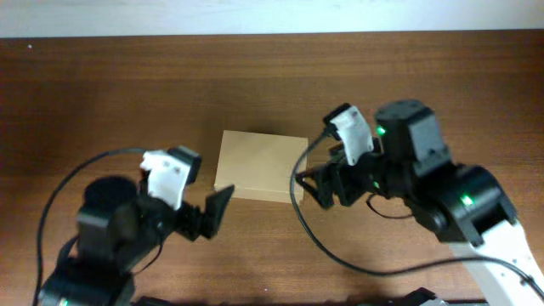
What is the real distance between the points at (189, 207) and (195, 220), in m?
0.02
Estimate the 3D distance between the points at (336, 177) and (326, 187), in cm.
2.1
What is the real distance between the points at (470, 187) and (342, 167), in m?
0.17
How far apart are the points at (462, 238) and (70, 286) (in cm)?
41.6
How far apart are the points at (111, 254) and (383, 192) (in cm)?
34.4
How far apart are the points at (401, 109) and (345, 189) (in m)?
0.14
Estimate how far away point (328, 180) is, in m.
0.54
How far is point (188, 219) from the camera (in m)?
0.53
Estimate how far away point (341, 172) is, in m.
0.53
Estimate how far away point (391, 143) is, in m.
0.46
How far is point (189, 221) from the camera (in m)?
0.53
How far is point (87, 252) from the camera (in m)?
0.44
